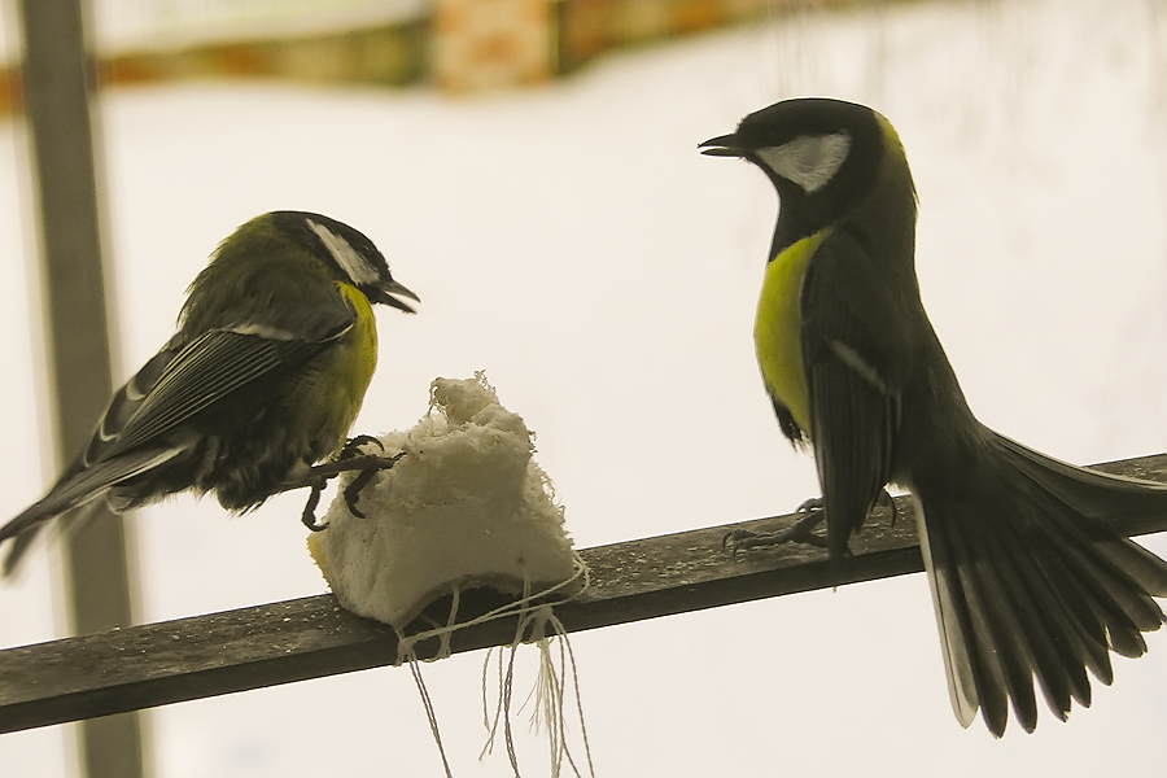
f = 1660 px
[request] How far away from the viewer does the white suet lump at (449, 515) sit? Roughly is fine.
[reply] approximately 32 centimetres
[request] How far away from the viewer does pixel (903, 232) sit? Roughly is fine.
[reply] approximately 35 centimetres
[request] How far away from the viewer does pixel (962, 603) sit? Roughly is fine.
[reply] approximately 33 centimetres
